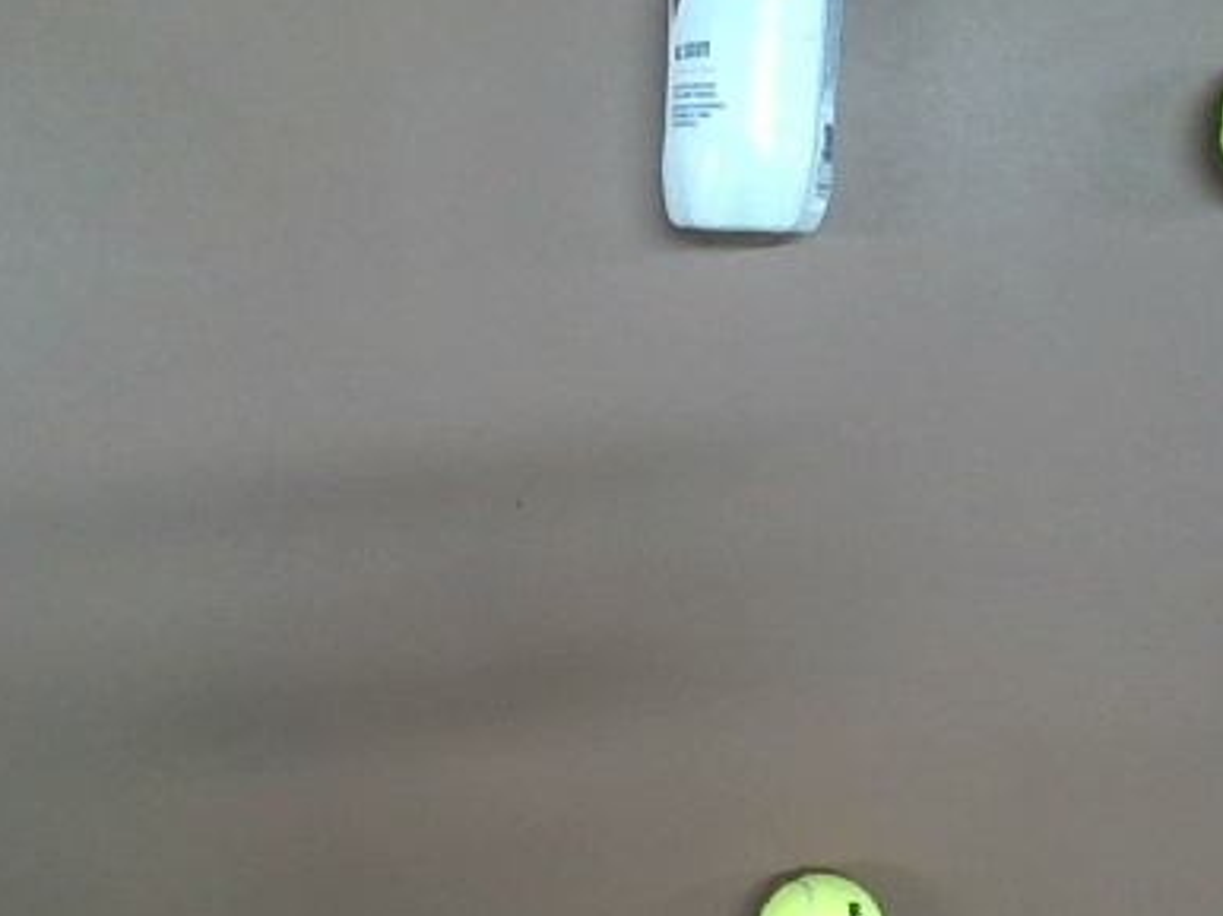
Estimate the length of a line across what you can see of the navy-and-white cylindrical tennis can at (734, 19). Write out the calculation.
True span ≈ 7.0 cm
Edges: (669, 17), (837, 24)
Span in the image = √((837 - 669)² + (24 - 17)²) = 168 px
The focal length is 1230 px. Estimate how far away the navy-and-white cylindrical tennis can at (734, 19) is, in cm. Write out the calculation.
Distance from the camera = focal length × true span / span in the image = 1230 × 7.0 / 168 = 51.2 cm
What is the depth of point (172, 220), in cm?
58.7
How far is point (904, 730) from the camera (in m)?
0.65
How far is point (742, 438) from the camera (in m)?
0.61
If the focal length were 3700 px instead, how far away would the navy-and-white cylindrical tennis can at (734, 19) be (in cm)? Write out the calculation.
Distance from the camera = focal length × true span / span in the image = 3700 × 7.0 / 168 = 154.2 cm
